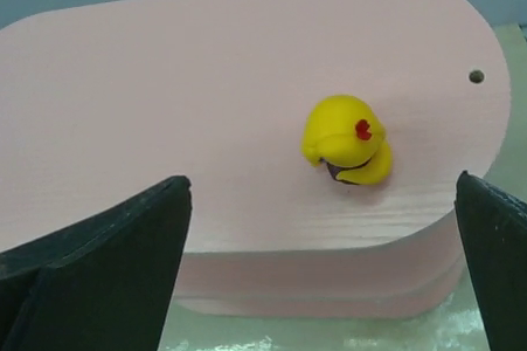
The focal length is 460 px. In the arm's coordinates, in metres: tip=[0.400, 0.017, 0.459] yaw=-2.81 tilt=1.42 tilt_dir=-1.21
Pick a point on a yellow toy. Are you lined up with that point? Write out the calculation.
Yellow toy: at (345, 136)
Spot straight below the gripper: (361, 257)
Offset right in the image ~ 0.004 m
Offset up in the image ~ 0.036 m
Image right, in the arm's axes = (cos(yaw), sin(yaw)) = (cos(-2.81), sin(-2.81)) = (-0.946, -0.326)
Image up, in the arm's axes = (-sin(yaw), cos(yaw)) = (0.326, -0.946)
Move = offset right * image right + offset up * image up = 0.004 * (-0.946, -0.326) + 0.036 * (0.326, -0.946) = (0.008, -0.035) m
New position = tip + move = (0.400, 0.017) + (0.008, -0.035) = (0.408, -0.018) m
Length of the move = sqrt(0.008**2 + (-0.035)**2) = 0.036 m
Lined up (within 0.02 m)? 0.036 >= 0.02, so no
